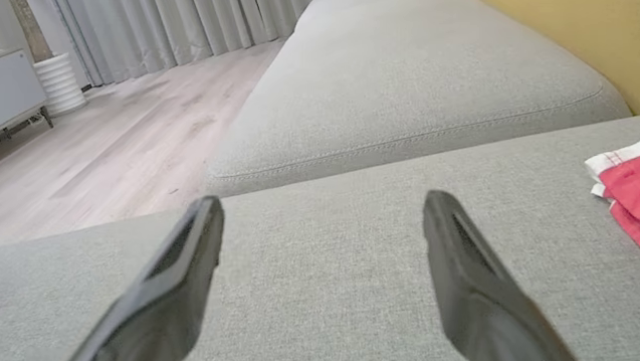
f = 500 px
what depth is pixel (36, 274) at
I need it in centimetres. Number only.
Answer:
43.5
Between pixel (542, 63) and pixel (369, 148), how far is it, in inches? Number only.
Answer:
10.5
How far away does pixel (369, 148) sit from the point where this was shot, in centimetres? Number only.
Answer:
60.8
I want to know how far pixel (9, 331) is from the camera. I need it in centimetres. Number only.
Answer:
35.3
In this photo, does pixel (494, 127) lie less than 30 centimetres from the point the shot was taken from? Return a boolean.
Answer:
False
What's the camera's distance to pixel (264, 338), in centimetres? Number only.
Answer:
27.1
